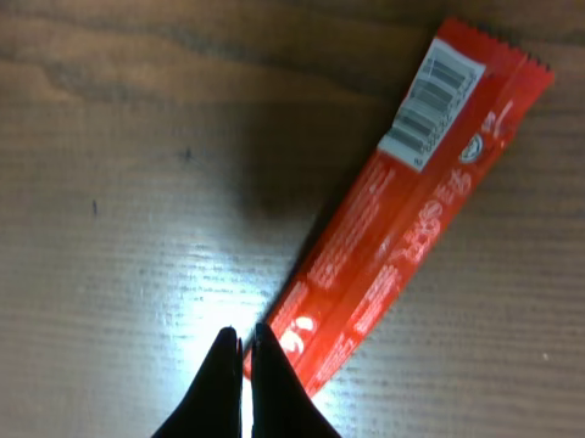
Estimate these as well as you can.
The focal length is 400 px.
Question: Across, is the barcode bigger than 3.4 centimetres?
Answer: Nope.

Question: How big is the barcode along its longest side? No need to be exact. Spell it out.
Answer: Three centimetres.

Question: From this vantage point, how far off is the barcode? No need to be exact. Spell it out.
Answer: Eleven centimetres.

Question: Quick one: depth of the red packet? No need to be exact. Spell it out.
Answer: Eleven centimetres.

